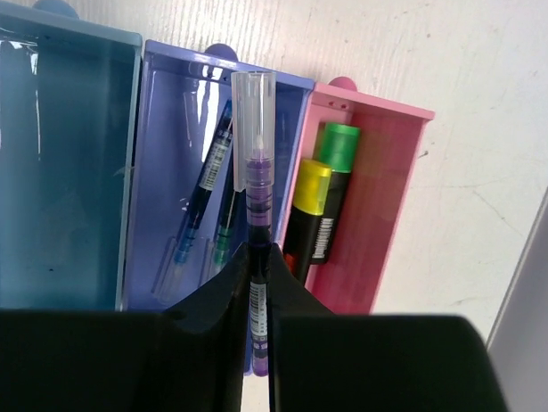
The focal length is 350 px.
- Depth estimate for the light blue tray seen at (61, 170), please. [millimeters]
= 202
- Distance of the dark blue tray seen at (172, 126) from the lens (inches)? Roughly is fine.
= 8
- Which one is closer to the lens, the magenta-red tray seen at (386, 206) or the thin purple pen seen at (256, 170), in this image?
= thin purple pen
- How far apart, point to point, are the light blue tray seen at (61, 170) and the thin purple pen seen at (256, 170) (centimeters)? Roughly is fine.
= 14
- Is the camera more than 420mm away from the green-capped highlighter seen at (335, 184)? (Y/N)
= N.
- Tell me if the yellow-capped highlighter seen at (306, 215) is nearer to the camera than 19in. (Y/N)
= Y.
